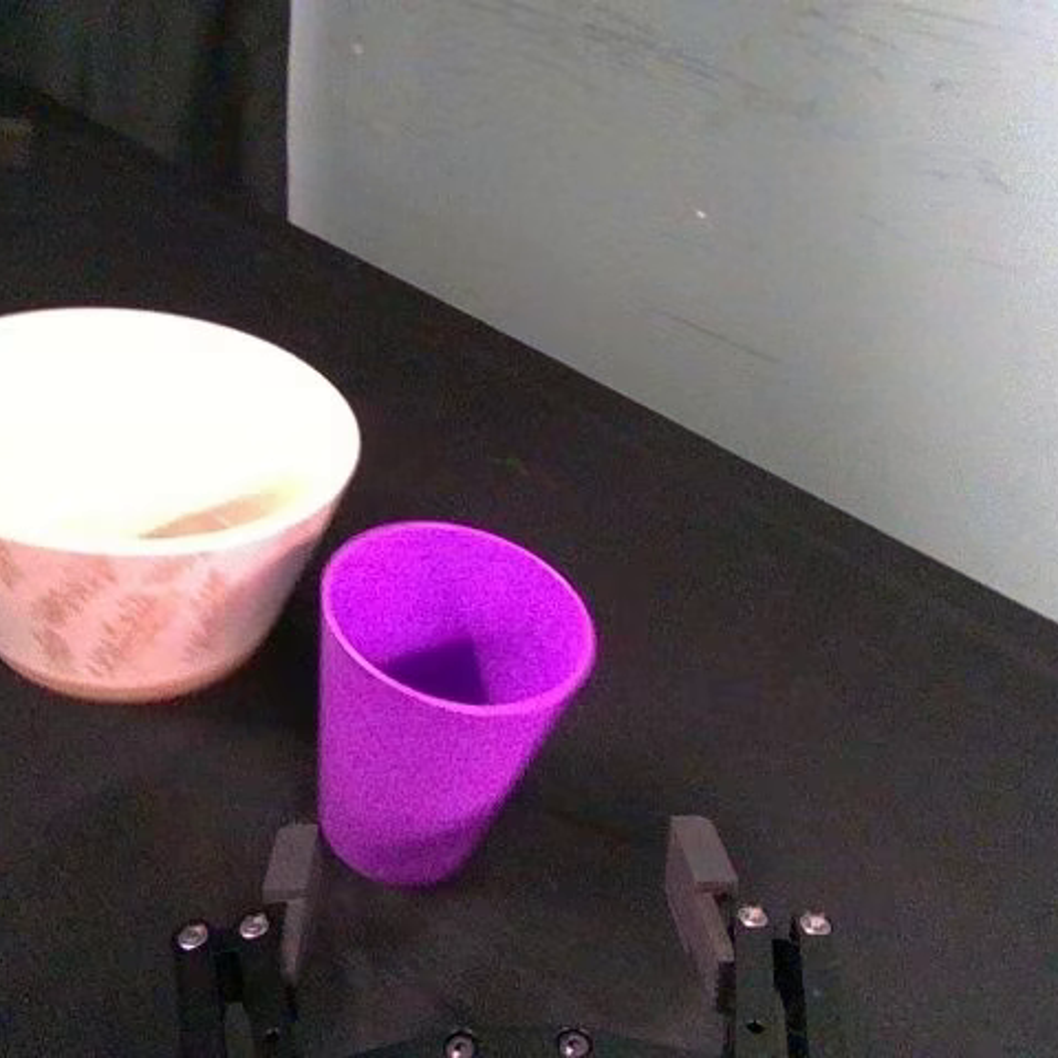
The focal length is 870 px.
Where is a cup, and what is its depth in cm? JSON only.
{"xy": [452, 638], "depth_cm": 24.2}
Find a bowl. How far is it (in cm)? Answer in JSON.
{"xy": [120, 479], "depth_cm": 31.7}
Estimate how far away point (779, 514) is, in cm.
43.1
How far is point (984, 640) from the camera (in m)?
0.382
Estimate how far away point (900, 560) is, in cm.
41.9
